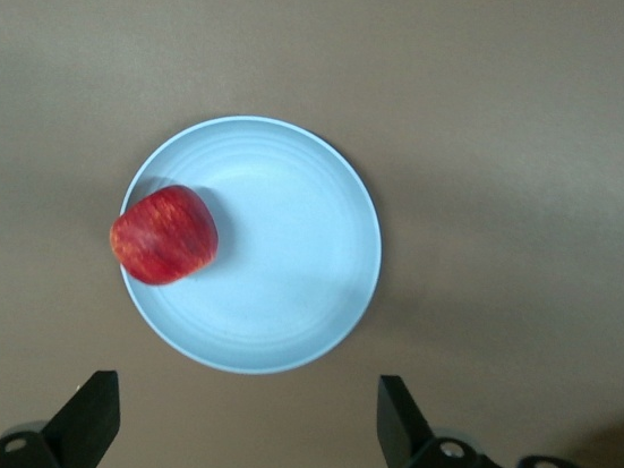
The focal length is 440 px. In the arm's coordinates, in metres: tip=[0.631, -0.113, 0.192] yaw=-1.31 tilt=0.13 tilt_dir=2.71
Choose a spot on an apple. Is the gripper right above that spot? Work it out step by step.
Apple: at (163, 239)
Going straight down, the gripper lands at: (283, 267)
Offset right in the image ≈ -0.073 m
Offset up in the image ≈ 0.035 m
Image right, in the arm's axes = (cos(yaw), sin(yaw)) = (cos(-1.31), sin(-1.31)) = (0.258, -0.966)
Image up, in the arm's axes = (-sin(yaw), cos(yaw)) = (0.966, 0.258)
Move = offset right × image right + offset up × image up = -0.073 × (0.258, -0.966) + 0.035 × (0.966, 0.258) = (0.015, 0.080) m
Goal = tip + move = (0.631, -0.113) + (0.015, 0.080) = (0.646, -0.033) m
Distance to move = √(0.015² + 0.080²) = 0.081 m
Lined up (within 0.02 m)? 0.081 ≥ 0.02, so no
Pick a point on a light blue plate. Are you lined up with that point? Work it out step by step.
Light blue plate: at (287, 288)
Going straight down, the gripper lands at: (283, 267)
Offset right in the image ≈ 0.004 m
Offset up in the image ≈ -0.018 m
Image right, in the arm's axes = (cos(yaw), sin(yaw)) = (cos(-1.31), sin(-1.31)) = (0.258, -0.966)
Image up, in the arm's axes = (-sin(yaw), cos(yaw)) = (0.966, 0.258)
Move = offset right × image right + offset up × image up = 0.004 × (0.258, -0.966) + (-0.018) × (0.966, 0.258) = (-0.016, -0.009) m
Goal = tip + move = (0.631, -0.113) + (-0.016, -0.009) = (0.615, -0.122) m
Distance to move = √((-0.016)² + (-0.009)²) = 0.018 m
Lined up (within 0.02 m)? 0.018 < 0.02, so yes
